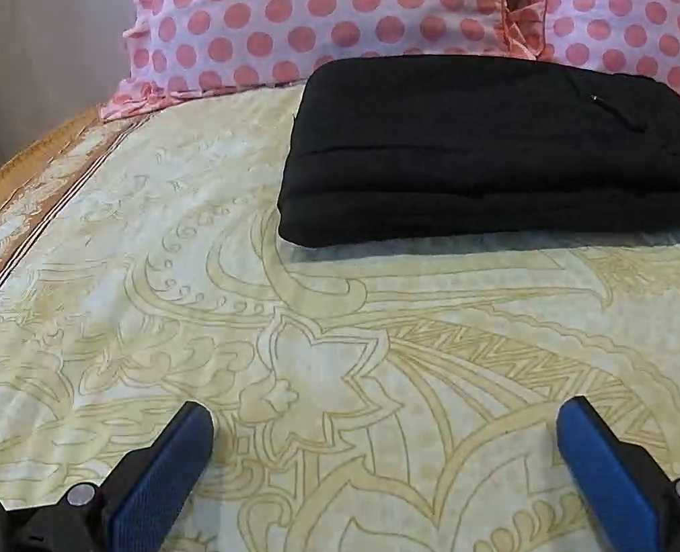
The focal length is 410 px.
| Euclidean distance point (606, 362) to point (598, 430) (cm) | 4.6 |
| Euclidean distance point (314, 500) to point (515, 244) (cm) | 13.1 |
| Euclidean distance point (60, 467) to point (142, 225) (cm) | 13.8 |
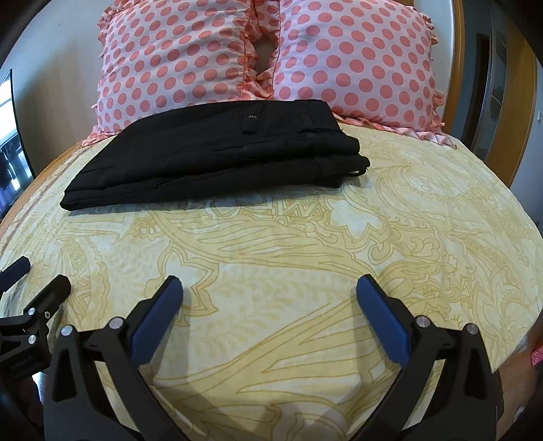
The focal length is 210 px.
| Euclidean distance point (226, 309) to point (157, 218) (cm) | 9.8 |
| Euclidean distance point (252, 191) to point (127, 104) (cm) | 41.8 |
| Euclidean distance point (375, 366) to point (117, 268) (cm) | 16.8 |
